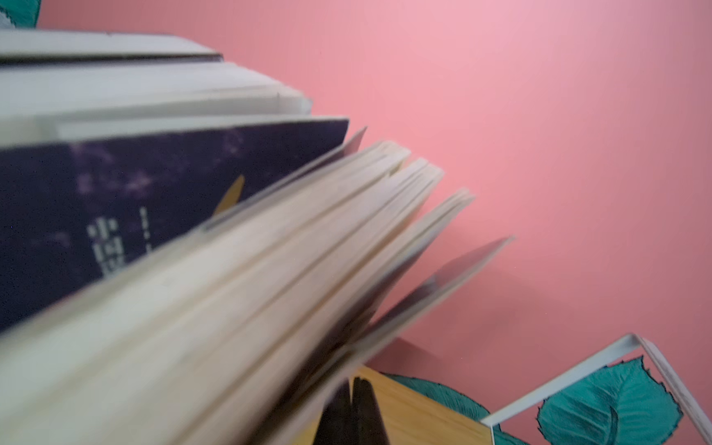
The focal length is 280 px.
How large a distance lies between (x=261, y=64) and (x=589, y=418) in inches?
23.98

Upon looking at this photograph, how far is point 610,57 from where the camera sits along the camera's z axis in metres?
0.229

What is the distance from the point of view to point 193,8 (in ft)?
0.945

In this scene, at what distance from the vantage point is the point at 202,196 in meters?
0.069

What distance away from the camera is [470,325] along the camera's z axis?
0.378 meters

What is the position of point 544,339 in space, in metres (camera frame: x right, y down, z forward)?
(0.242, 0.142, 0.357)

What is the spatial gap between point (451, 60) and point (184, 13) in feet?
0.902

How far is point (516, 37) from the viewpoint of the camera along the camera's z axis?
0.778 ft

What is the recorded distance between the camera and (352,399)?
0.076m

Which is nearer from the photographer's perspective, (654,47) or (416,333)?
(654,47)

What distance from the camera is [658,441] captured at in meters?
0.373

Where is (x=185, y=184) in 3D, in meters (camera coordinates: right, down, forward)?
(-0.040, -0.008, 0.064)

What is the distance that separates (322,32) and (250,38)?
7.8 cm

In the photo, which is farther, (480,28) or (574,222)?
(574,222)

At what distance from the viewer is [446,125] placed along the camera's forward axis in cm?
27.8

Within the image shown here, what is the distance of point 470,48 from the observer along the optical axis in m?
0.248

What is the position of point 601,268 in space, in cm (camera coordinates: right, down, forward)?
(26.1, 4.6, 29.9)

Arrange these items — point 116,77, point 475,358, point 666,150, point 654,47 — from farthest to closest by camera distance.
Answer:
point 475,358
point 666,150
point 654,47
point 116,77

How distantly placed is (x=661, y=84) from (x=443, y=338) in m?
0.331

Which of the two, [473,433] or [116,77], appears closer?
[116,77]

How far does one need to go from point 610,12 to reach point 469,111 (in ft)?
0.352

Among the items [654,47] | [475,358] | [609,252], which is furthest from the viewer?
[475,358]
